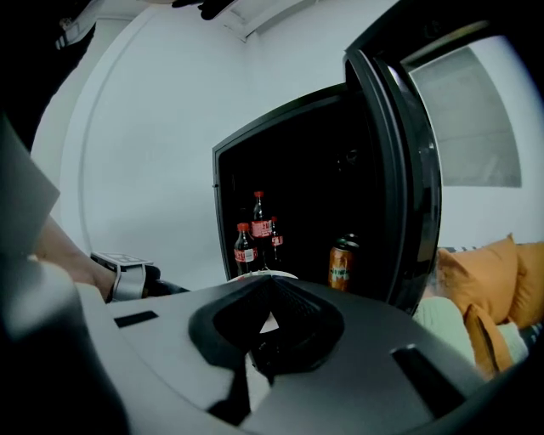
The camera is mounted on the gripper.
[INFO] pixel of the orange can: [342, 264]
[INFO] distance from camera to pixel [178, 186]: 50.8 centimetres
